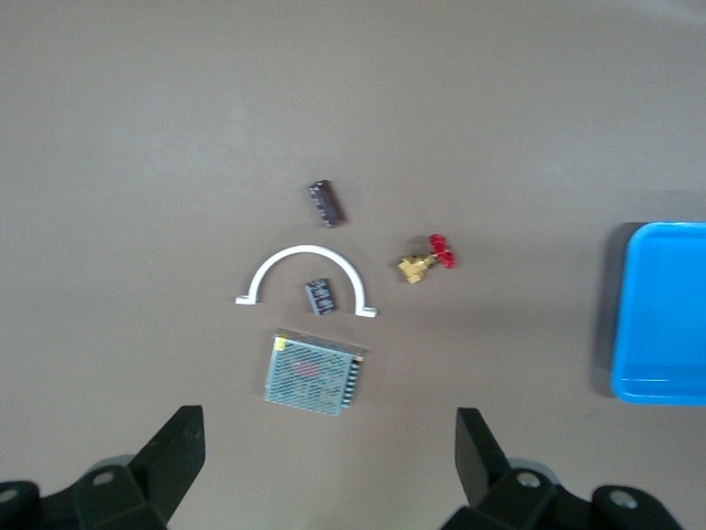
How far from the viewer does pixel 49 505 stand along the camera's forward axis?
4.02 inches

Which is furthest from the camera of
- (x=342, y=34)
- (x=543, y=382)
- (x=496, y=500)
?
(x=543, y=382)

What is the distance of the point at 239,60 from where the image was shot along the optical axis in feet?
1.897

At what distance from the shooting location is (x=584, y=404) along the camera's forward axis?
2.138 ft

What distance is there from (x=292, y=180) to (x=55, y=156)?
0.341 meters

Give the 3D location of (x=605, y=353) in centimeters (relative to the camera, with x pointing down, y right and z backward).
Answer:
(12.7, 37.3, -63.7)

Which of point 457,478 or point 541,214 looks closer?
point 541,214

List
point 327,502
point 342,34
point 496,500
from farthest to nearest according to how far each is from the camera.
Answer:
1. point 327,502
2. point 342,34
3. point 496,500

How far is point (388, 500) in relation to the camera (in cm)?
68.6

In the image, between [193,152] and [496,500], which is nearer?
[496,500]

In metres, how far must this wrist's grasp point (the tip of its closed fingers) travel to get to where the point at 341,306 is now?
0.469

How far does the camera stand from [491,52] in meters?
0.570

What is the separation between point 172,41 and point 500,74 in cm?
44.7

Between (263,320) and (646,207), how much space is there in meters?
0.576

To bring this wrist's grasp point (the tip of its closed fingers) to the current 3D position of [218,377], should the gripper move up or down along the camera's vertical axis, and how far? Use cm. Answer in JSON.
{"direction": "down", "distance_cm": 10.3}

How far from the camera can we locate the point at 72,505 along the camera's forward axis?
0.099m

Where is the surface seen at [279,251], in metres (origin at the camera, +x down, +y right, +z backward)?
(-0.027, -0.112, -0.623)

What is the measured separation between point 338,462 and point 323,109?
20.96 inches

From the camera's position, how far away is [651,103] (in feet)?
1.892

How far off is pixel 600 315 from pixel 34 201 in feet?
2.773

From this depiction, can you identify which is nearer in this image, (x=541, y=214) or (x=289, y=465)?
(x=541, y=214)

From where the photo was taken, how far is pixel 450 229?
61.1cm

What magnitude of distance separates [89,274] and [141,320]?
0.333 ft

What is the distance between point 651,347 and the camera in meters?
0.631

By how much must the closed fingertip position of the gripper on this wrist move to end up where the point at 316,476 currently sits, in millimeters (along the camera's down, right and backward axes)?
(269, -54, -517)

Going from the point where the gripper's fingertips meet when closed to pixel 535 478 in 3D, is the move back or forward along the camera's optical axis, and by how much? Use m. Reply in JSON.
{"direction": "back", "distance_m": 0.061}

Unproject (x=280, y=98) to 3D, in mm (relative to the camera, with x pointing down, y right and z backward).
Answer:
(-234, -104, -586)
